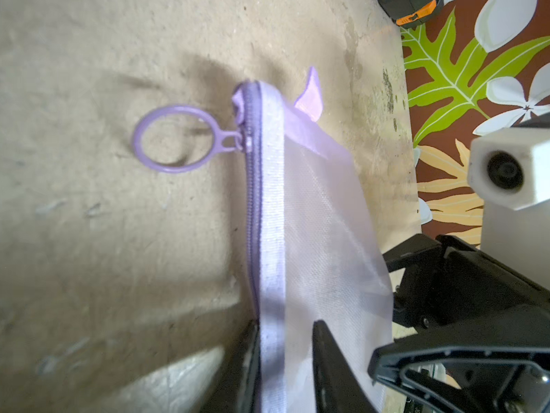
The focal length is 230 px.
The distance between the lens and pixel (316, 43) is 6 inches.
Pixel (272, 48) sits 5 inches from the camera.
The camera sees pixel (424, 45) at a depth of 18 inches.
